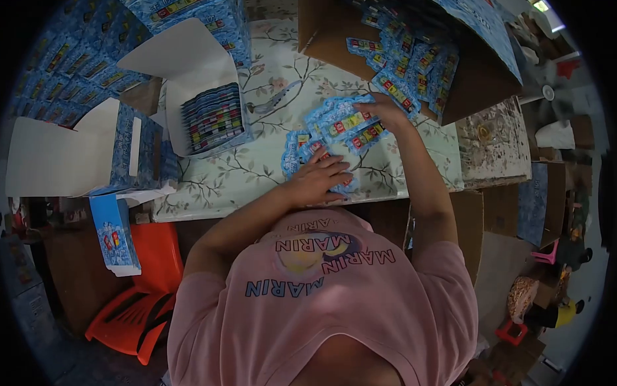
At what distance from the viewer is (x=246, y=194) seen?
1.483ft

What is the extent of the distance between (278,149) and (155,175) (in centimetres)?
29.1

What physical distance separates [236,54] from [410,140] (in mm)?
426

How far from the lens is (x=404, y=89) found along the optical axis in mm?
454

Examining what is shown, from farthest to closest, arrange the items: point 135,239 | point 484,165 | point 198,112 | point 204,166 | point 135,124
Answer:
point 135,239 → point 484,165 → point 204,166 → point 198,112 → point 135,124

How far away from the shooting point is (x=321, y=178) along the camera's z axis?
41.4cm

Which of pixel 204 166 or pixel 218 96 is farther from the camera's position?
pixel 204 166

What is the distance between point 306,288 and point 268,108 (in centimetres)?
40.5

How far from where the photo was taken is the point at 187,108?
14.98 inches

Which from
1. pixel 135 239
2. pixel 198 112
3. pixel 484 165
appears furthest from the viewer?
pixel 135 239

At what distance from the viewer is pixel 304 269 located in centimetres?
23.1

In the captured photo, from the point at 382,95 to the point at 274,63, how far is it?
28.2cm

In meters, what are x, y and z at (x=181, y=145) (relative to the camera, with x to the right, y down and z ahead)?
(-0.289, -0.112, 0.393)

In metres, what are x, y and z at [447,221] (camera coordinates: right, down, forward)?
(0.251, 0.049, 0.302)

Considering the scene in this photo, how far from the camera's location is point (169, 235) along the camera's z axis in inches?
25.78

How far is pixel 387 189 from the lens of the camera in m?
0.467

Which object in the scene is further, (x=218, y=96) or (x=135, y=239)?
(x=135, y=239)

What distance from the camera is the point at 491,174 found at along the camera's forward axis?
0.498 meters

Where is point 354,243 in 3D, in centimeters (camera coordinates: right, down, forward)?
(6.1, 6.6, 26.1)

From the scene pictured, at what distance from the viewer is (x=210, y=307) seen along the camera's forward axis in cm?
18.3

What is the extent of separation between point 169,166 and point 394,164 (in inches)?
21.26

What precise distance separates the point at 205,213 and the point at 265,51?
44.7 cm
